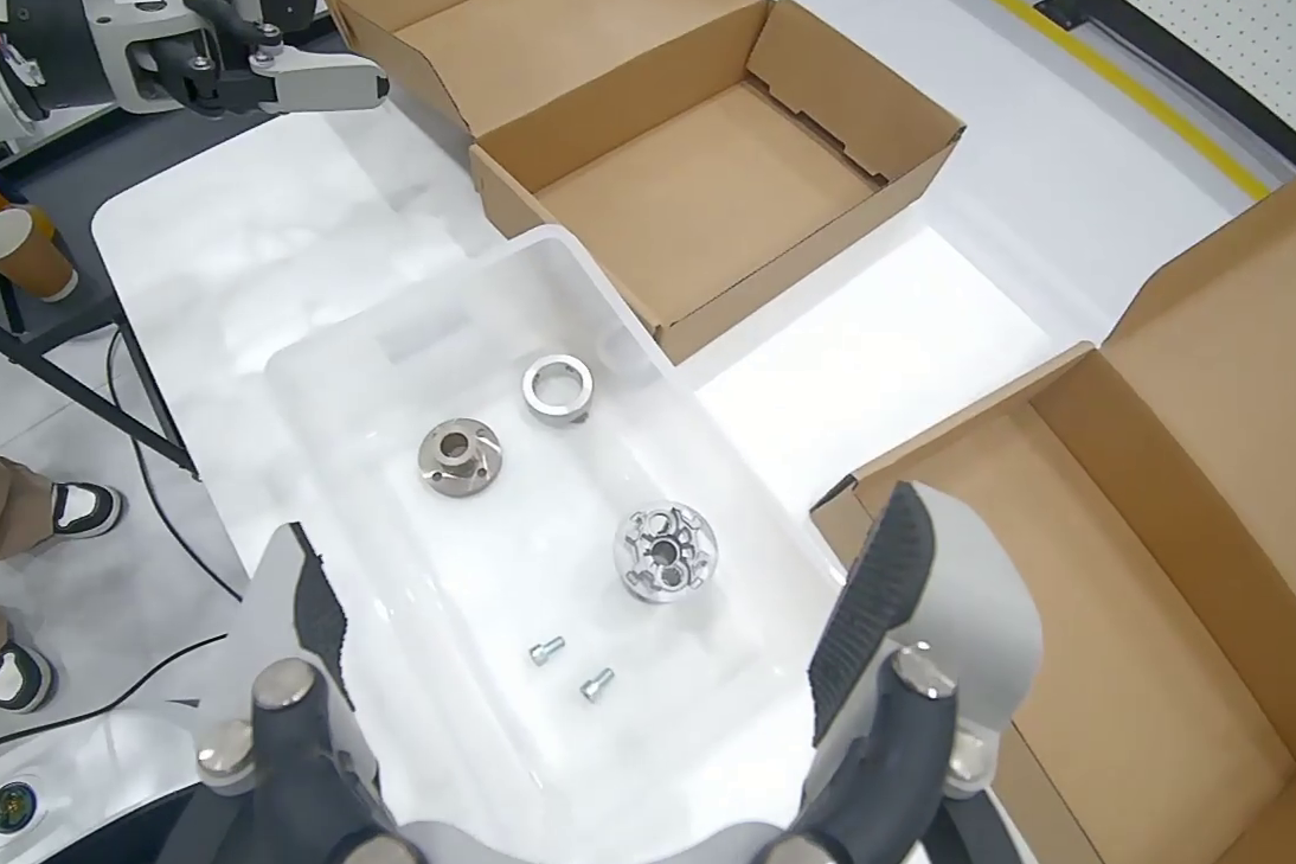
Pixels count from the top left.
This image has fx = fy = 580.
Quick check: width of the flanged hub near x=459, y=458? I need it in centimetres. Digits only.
5.5
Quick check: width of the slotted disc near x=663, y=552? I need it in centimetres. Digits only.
6.1
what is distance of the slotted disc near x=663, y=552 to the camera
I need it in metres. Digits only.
0.326
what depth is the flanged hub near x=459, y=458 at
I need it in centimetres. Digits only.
36.8
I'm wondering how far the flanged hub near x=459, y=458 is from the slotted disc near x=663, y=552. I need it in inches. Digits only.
5.7
